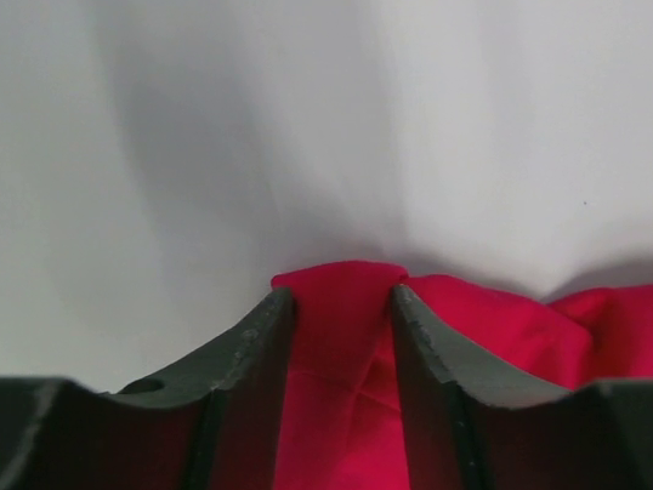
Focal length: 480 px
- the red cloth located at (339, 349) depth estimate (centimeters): 15.2
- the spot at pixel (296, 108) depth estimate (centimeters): 15.3
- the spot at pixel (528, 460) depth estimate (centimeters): 4.6
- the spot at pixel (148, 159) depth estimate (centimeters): 15.3
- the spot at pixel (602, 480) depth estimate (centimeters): 3.3
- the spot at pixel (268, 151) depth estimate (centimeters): 15.5
